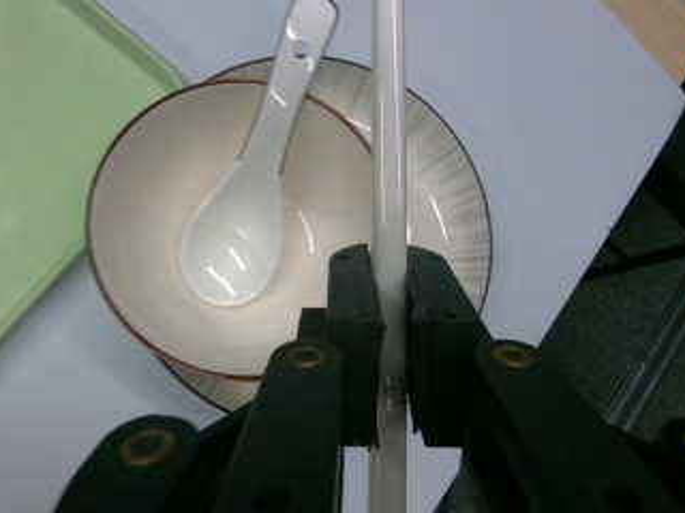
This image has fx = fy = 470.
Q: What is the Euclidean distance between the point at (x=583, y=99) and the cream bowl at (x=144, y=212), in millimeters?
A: roughly 274 millimeters
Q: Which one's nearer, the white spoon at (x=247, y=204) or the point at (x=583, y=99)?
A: The white spoon at (x=247, y=204) is nearer the lens.
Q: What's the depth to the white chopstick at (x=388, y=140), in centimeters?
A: Around 9.6 centimeters.
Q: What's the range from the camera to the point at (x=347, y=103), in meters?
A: Close to 0.245 meters.
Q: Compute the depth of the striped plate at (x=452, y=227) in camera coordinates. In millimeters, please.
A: The striped plate at (x=452, y=227) sits about 251 millimeters away.
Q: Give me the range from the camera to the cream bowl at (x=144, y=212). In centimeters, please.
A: About 19.4 centimeters from the camera.
